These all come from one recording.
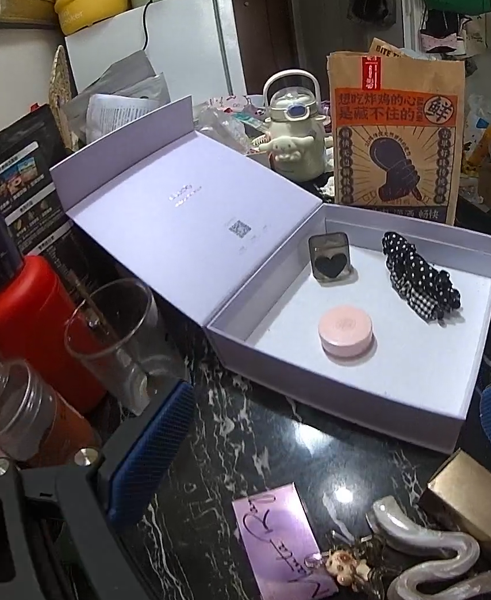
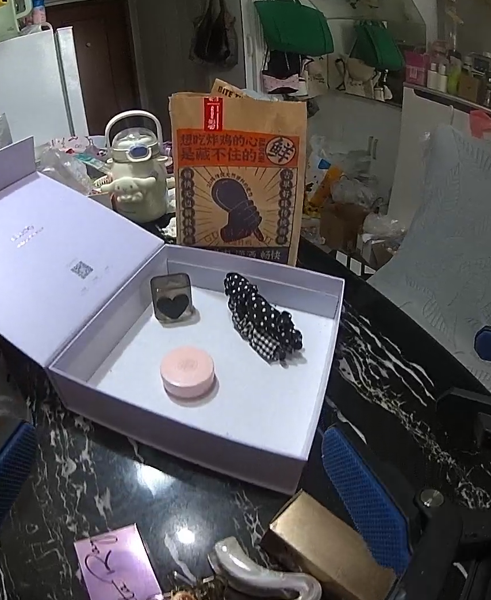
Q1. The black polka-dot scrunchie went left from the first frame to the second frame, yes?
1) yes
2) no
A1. 1

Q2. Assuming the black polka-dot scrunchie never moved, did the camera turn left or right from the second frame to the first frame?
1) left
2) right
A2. 1

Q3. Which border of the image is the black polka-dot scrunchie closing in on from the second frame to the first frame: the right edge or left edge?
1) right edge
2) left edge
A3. 1

